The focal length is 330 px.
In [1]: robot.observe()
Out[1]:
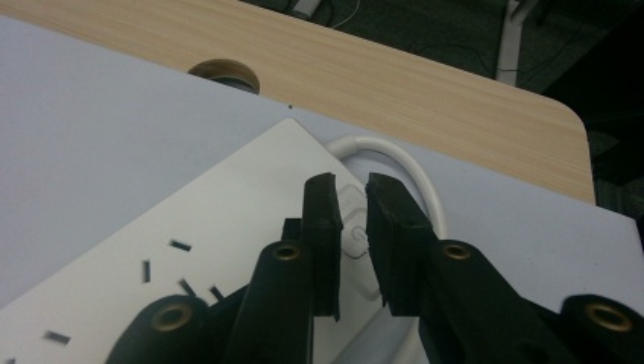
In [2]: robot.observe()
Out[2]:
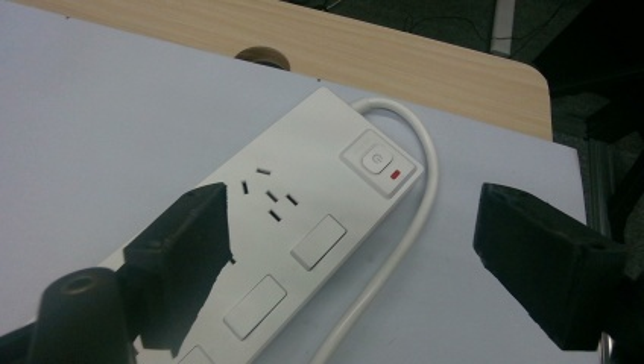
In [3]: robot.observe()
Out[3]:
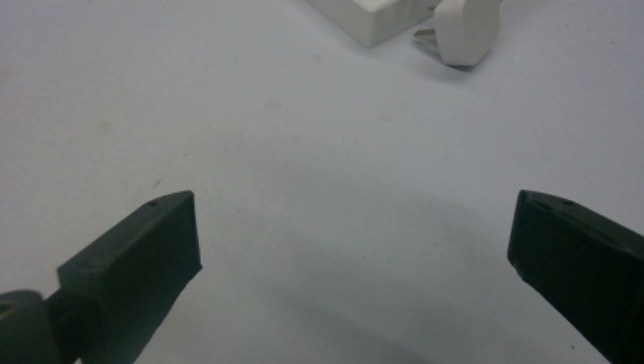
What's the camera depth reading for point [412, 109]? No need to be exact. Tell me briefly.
173 millimetres or so.

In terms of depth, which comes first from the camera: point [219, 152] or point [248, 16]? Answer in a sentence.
It looks like point [219, 152] is nearer.

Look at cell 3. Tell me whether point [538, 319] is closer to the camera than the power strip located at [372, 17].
yes

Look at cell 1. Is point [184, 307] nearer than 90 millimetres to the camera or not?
yes

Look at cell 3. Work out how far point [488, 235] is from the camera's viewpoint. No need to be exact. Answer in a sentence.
It's 137 millimetres away.

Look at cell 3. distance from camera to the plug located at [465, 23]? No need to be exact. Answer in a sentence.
It's roughly 162 millimetres from the lens.

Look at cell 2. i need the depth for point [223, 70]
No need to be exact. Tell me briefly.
242 millimetres, roughly.

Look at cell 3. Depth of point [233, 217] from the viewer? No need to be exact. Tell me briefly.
Close to 145 millimetres.

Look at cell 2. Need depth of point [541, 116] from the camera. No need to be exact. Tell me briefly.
About 278 millimetres.

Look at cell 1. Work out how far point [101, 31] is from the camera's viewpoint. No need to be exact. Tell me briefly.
223 millimetres, roughly.

